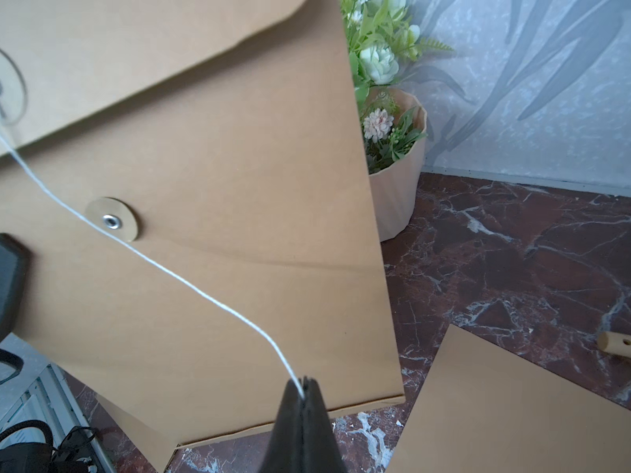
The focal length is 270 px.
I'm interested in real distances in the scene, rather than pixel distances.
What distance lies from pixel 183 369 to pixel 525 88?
555mm

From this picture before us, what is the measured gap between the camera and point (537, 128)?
0.448 m

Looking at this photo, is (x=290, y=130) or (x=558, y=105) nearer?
(x=290, y=130)

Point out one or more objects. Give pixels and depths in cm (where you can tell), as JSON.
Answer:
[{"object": "white string", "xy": [175, 278]}, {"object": "file bag", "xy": [236, 185], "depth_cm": 11.2}]

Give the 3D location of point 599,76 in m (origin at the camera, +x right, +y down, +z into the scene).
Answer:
(0.368, -0.194, 0.371)

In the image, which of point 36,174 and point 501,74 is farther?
point 501,74

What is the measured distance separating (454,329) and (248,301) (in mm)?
345

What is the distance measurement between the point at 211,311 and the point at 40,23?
0.133 m

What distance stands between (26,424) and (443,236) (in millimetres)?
755

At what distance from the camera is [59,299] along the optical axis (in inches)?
5.80

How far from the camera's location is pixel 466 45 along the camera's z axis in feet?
1.345

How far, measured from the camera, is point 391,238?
502 millimetres

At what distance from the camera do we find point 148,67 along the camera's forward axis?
0.271ft

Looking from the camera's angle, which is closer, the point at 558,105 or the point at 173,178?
the point at 173,178

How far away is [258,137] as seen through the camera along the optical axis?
101 mm

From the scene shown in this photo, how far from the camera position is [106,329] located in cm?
16.4

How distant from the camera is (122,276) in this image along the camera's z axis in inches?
5.49

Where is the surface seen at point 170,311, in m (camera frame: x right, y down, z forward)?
(-0.088, 0.042, 0.156)
